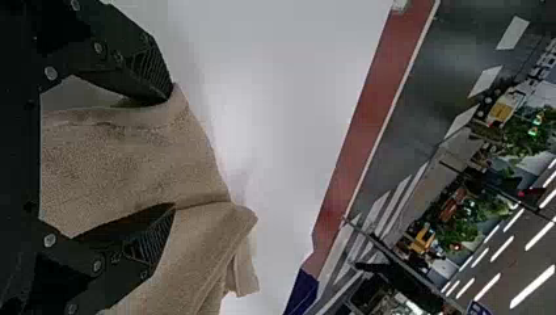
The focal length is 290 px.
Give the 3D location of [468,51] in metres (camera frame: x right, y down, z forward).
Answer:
(2.648, -1.452, 3.906)

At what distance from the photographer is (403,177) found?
504.7 cm

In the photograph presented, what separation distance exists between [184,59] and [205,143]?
86 millimetres

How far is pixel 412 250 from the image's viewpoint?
28.435 ft

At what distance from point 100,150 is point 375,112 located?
2.725 metres

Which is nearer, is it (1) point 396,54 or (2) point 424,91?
(1) point 396,54

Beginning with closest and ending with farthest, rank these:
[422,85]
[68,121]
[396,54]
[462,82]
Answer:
1. [68,121]
2. [396,54]
3. [422,85]
4. [462,82]

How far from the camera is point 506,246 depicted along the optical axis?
8401mm

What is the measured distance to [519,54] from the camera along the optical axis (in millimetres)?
7357

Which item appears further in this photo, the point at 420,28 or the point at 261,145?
the point at 420,28

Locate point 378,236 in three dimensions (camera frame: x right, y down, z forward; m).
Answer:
(2.200, 1.771, 6.223)

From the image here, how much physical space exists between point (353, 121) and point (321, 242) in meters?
1.817

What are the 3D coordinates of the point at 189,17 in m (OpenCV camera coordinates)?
(-0.070, -0.109, 0.222)

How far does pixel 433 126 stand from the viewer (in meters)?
4.733

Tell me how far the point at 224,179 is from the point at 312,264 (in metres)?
3.874

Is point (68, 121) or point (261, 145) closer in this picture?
point (68, 121)

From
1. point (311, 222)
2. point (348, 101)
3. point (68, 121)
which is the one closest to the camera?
point (68, 121)

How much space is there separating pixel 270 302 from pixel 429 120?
14.450 feet

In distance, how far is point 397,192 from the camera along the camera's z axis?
5.365 meters

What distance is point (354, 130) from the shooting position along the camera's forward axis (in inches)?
101.41

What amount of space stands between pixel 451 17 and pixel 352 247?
3.785m

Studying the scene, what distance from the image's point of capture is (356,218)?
163.98 inches

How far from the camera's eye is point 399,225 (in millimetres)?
7444
